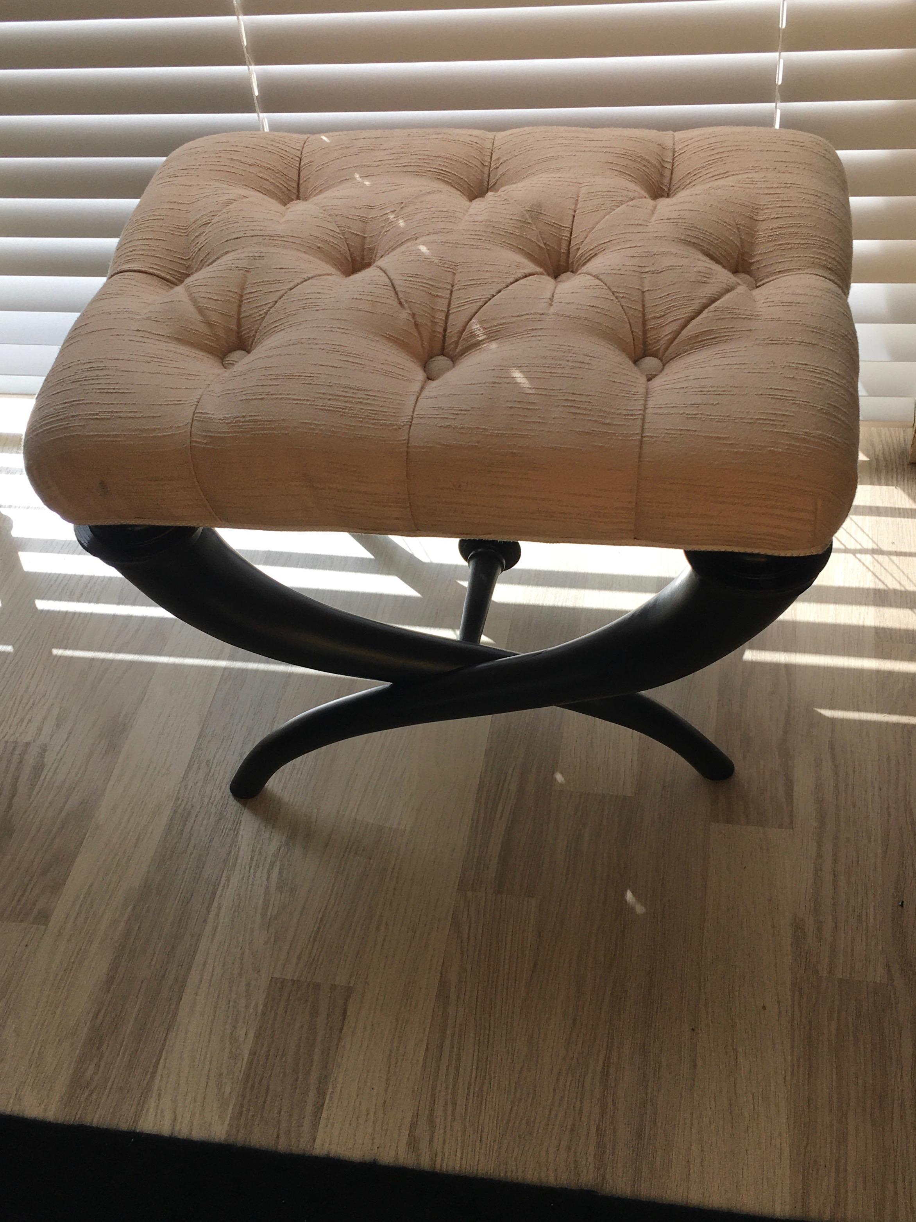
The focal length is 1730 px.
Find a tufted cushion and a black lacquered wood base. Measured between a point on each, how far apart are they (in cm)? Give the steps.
Tufted cushion: at (471, 341), depth ≈ 102.4 cm
Black lacquered wood base: at (460, 666), depth ≈ 117.2 cm
Difference across the image ≈ 19.7 cm
Depth difference = 117.2 − 102.4 = 14.8 cm
Straight-line distance = √(difference across the image² + depth difference²) = √(19.7² + 14.8²) = 24.6 cm
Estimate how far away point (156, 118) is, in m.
1.416
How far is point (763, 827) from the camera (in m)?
1.265
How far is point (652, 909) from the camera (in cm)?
122.8
